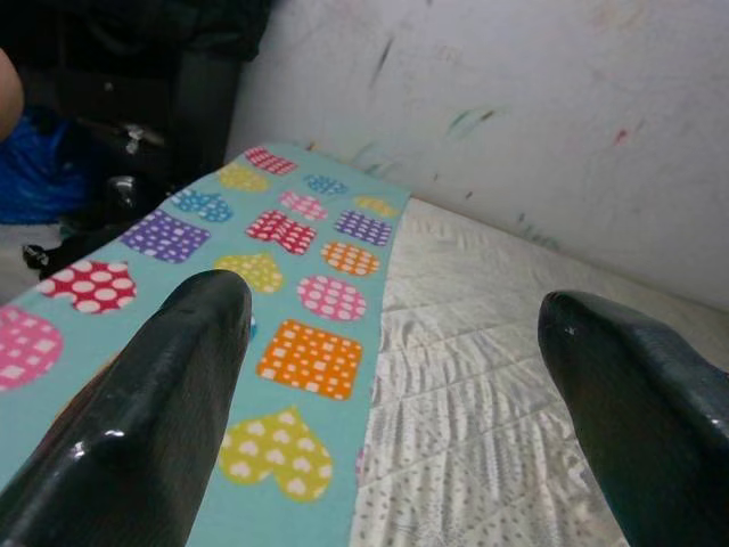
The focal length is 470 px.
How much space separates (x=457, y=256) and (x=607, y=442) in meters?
1.10

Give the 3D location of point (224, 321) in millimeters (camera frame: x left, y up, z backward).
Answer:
(26, -9, -82)

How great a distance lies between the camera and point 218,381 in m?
0.08

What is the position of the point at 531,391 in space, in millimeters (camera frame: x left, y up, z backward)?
(-267, -197, -773)

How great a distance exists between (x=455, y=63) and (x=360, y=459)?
1.14 metres

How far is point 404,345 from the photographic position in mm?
773

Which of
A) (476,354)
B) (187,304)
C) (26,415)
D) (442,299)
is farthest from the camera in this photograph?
(442,299)

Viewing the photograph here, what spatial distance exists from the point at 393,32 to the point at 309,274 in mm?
815

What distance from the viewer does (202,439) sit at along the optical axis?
75 millimetres

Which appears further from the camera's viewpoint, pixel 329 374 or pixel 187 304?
pixel 329 374

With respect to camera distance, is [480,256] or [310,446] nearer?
[310,446]

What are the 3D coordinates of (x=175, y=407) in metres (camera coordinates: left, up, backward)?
(0.027, -0.018, -0.064)

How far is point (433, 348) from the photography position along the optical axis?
79.3 centimetres

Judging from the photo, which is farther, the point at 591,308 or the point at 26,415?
the point at 26,415

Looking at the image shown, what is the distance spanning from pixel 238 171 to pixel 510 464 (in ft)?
2.82

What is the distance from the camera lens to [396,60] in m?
1.32

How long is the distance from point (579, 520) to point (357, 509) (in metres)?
0.29

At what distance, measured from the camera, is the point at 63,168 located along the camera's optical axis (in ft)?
4.11

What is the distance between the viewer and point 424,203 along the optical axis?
142.0 centimetres

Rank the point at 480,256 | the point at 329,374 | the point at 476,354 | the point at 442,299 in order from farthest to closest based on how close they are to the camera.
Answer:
the point at 480,256 > the point at 442,299 > the point at 476,354 > the point at 329,374

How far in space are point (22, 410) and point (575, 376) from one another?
1.808ft

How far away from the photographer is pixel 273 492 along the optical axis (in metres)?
0.47

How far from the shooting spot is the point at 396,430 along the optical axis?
607 millimetres
